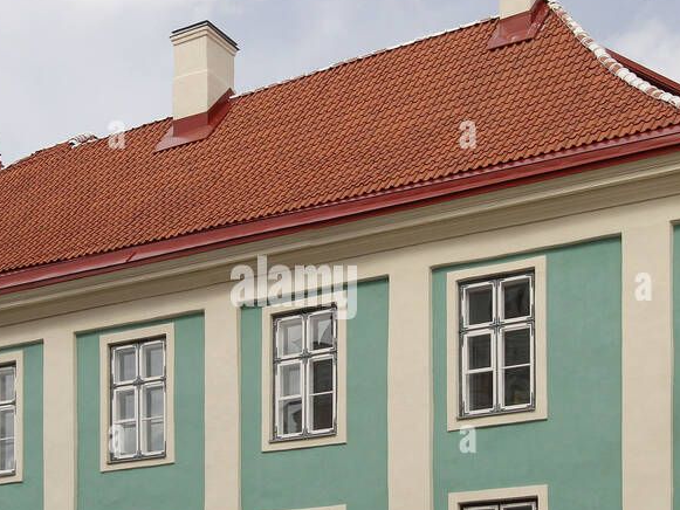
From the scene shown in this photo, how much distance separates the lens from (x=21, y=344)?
2179 cm

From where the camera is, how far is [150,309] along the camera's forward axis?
67.8ft

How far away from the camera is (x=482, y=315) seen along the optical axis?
18216mm

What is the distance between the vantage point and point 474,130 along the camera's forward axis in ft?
63.8

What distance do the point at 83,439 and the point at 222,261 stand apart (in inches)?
127

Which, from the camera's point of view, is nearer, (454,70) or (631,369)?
(631,369)

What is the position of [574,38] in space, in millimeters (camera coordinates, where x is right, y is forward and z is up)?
(2926, 20350, 2711)

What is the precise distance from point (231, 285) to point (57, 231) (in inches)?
152

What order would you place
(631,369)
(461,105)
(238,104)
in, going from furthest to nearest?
1. (238,104)
2. (461,105)
3. (631,369)

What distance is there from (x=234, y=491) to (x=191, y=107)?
7.08 metres

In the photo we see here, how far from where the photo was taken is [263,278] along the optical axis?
19666 mm

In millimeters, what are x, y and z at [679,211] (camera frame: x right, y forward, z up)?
(3546, 16925, 454)

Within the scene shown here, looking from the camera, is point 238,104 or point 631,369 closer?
point 631,369

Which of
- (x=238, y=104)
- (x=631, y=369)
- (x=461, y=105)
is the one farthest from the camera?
(x=238, y=104)

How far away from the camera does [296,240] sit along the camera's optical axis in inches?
762

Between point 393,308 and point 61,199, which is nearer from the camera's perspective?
point 393,308

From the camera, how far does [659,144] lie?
55.0 feet

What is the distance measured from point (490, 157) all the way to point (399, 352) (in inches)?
97.0

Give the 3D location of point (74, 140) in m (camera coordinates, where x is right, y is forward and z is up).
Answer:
(-4.35, 26.29, 1.87)

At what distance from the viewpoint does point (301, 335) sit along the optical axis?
19.5 metres

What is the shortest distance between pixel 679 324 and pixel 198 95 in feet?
32.0

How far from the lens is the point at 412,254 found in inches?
734

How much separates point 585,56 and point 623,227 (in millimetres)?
3272
